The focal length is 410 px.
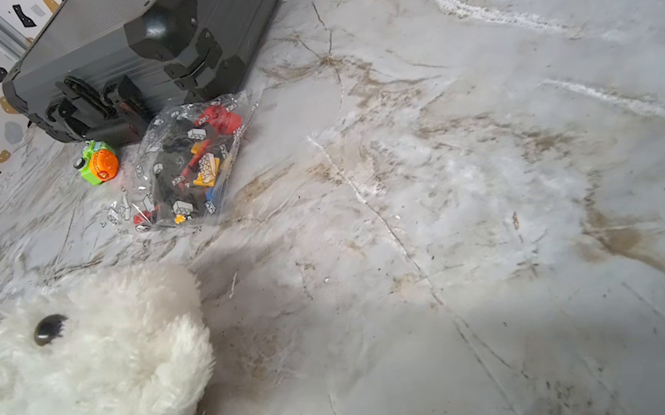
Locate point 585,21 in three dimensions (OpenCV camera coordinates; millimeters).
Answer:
(143, -98, 248)

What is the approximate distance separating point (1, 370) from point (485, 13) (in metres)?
0.338

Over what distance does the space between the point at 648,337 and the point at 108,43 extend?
427mm

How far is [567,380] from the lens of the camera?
6.37 inches

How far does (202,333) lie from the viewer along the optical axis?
181 millimetres

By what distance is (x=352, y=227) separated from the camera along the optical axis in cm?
25.3

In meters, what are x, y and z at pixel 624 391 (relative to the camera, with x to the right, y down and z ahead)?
(0.106, 0.063, 0.152)

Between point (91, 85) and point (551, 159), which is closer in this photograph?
point (551, 159)

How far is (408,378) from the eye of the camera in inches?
7.50

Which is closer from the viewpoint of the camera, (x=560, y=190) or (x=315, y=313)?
(x=560, y=190)

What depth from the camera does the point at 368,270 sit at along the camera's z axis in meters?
0.232

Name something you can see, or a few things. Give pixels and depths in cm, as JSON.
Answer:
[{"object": "grey case", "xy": [152, 15], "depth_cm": 33.8}, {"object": "small green-and-orange toy", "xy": [100, 162], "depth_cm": 43.8}]

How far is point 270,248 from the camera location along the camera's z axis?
278mm

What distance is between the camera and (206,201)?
0.313 metres

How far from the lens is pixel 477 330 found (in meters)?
0.187

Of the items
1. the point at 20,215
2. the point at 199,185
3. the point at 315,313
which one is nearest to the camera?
the point at 315,313

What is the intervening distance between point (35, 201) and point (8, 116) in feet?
1.115

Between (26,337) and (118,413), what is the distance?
0.195 ft
